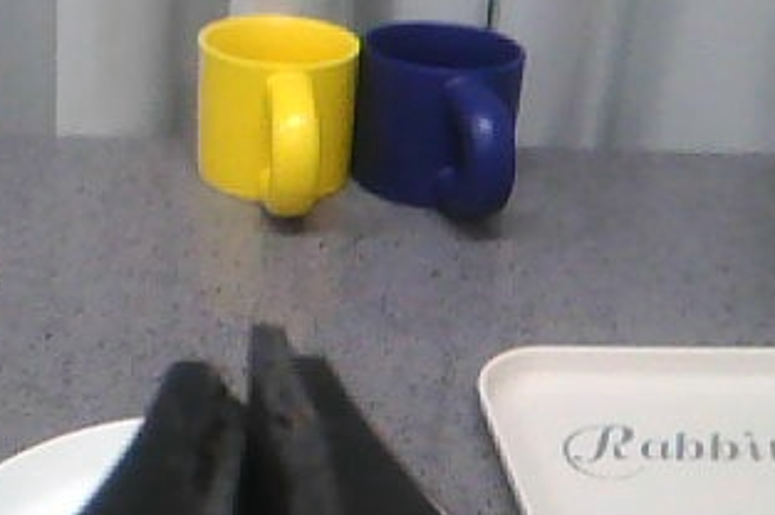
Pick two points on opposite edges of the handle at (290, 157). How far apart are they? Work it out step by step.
Physical size ≈ 7.3 cm
Endpoints: (290, 73), (290, 216)
Size in the image = 216 - 73 = 143 px
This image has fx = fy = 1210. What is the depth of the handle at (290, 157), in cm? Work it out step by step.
Depth = focal length · physical size / size in the image = 1210 · 7.3 / 143 = 61.8 cm
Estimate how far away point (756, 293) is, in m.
0.578
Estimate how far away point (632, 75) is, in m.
0.732
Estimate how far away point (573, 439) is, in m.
0.465
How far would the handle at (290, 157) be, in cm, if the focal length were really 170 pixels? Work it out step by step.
Depth = focal length · physical size / size in the image = 170 · 7.3 / 143 = 8.7 cm
